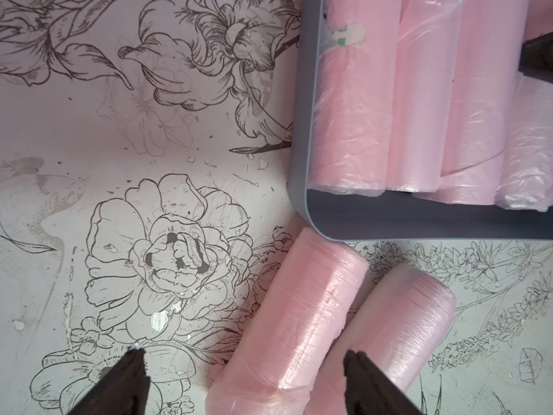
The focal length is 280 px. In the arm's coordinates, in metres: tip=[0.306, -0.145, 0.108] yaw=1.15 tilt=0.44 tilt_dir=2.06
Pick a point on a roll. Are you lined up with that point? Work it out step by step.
Roll: at (259, 394)
Where the gripper would land: (208, 271)
Gap right in the picture ≈ 0.022 m
Gap up in the picture ≈ -0.057 m
Picture right, in the arm's axes = (cos(yaw), sin(yaw)) = (cos(1.15), sin(1.15)) = (0.408, 0.913)
Picture up, in the arm's axes = (-sin(yaw), cos(yaw)) = (-0.913, 0.408)
Move = gap right * picture right + gap up * picture up = 0.022 * (0.408, 0.913) + (-0.057) * (-0.913, 0.408) = (0.061, -0.003) m
New position = tip + move = (0.306, -0.145) + (0.061, -0.003) = (0.367, -0.148) m
Distance to move = sqrt(0.061^2 + (-0.003)^2) = 0.061 m
Lined up (within 0.02 m)? 0.061 >= 0.02, so no
